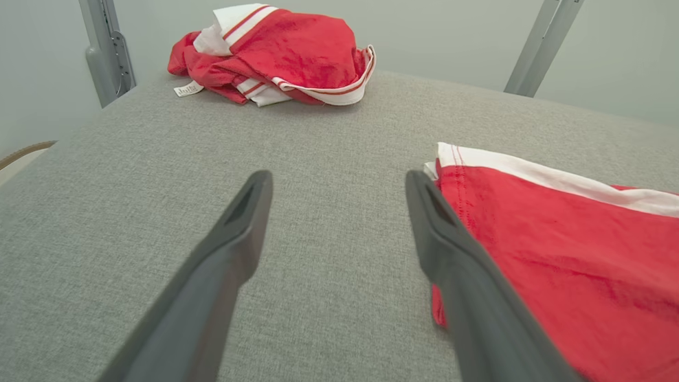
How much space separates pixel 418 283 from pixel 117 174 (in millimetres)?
243

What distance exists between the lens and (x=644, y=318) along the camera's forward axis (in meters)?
0.20

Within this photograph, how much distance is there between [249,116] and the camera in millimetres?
335

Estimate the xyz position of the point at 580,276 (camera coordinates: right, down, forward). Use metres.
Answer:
(0.149, 0.053, 0.216)

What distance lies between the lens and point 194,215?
0.785 feet

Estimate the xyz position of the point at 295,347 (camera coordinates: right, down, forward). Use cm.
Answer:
(-2.5, 8.8, 19.4)

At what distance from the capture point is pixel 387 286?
22.2cm

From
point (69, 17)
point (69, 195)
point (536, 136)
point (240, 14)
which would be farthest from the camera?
point (69, 17)

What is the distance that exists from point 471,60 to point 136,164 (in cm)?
72.3

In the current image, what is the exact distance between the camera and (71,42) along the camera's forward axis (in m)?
0.61

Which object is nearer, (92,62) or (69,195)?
(69,195)

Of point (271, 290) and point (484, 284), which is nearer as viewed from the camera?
point (484, 284)

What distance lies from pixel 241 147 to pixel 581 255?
26.7 centimetres

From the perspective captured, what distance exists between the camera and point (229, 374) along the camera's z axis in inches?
7.18

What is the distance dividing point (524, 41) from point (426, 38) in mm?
207

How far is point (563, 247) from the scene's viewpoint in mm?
230

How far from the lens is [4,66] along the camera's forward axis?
0.49m

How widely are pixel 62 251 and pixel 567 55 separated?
35.84 inches

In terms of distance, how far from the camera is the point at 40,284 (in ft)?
0.64

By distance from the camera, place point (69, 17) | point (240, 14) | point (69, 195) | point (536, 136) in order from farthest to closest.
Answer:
point (69, 17) → point (536, 136) → point (240, 14) → point (69, 195)

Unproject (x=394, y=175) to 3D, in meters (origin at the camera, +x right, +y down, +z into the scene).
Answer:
(0.048, -0.014, 0.293)

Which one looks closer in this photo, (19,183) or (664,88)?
(19,183)

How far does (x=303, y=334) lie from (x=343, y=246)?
0.207ft
